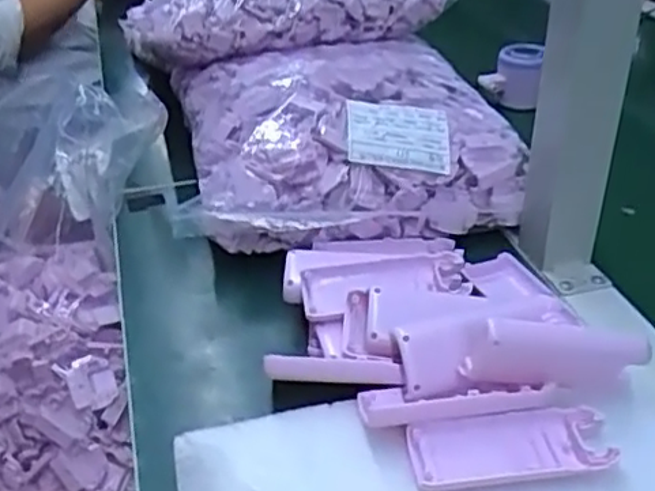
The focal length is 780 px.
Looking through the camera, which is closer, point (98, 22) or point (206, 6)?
point (206, 6)

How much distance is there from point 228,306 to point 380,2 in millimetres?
339

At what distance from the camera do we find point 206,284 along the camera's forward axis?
22.49 inches

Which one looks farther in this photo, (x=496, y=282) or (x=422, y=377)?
(x=496, y=282)

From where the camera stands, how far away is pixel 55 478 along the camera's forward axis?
0.575 metres

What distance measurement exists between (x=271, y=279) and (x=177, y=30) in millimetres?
262

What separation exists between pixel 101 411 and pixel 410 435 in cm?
26.7

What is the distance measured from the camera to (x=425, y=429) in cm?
42.1

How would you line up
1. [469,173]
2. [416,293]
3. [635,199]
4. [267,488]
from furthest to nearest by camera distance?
[635,199], [469,173], [416,293], [267,488]

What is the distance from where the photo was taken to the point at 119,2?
1.167 m

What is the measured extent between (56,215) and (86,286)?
134 mm

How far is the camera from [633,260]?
0.701 m

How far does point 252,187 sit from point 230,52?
0.206 m

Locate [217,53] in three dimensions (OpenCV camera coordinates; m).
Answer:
(-0.098, -0.171, 0.696)

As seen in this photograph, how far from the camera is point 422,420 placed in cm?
42.0

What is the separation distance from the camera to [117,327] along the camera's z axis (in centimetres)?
59.3

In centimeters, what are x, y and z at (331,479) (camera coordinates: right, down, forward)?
(0.2, 12.4, 40.9)

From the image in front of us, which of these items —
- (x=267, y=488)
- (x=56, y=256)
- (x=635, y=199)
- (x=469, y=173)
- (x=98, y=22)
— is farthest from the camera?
(x=98, y=22)

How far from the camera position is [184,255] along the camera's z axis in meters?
0.598

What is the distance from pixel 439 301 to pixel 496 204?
0.502ft

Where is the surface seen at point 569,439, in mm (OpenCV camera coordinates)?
(128, 103, 410)

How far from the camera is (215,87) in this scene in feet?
2.261

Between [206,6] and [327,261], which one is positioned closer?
[327,261]
